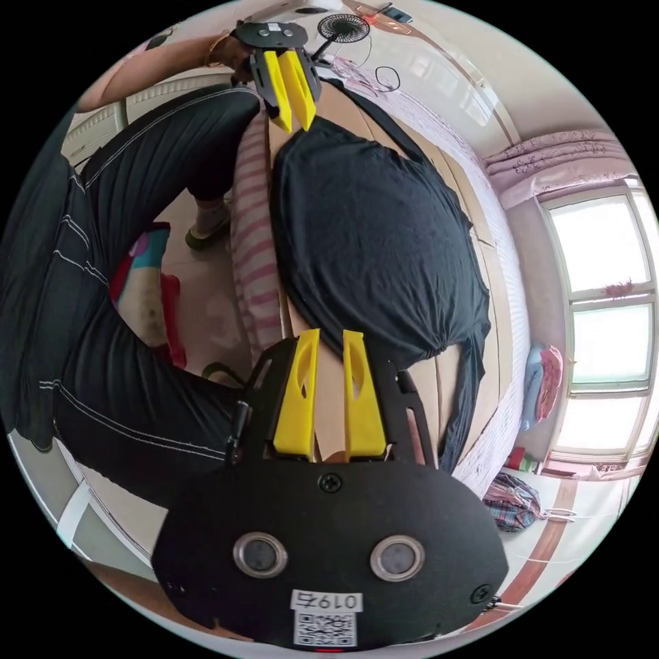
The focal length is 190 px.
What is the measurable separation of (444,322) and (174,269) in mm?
1401

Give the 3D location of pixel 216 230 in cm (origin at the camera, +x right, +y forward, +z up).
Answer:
(-65.2, 93.2, 60.8)

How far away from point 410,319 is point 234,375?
0.997 metres

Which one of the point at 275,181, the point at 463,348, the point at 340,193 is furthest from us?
the point at 463,348

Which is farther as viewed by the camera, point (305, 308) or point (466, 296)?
point (466, 296)

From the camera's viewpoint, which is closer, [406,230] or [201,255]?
[406,230]

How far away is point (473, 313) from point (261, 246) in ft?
2.596

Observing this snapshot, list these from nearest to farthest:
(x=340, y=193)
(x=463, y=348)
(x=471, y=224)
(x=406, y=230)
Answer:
(x=340, y=193)
(x=406, y=230)
(x=463, y=348)
(x=471, y=224)

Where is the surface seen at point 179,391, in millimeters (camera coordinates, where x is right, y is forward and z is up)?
(-272, 285, -103)

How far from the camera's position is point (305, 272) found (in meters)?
0.337

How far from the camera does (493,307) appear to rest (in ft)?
2.758

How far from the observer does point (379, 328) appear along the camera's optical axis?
1.333ft

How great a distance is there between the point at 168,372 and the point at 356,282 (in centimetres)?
42.7

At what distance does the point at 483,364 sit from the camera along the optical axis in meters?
0.708

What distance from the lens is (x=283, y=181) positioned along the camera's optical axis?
0.325 metres

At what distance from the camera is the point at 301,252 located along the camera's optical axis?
336 millimetres

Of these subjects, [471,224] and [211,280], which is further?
[211,280]

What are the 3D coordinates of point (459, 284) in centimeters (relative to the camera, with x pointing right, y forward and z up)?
(48.4, 60.5, 18.5)

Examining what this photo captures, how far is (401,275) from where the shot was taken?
0.449 meters

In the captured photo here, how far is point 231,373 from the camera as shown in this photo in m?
1.038

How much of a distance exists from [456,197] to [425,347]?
0.876 meters

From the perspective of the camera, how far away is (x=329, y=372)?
0.355 meters

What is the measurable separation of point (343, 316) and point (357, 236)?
0.621 feet
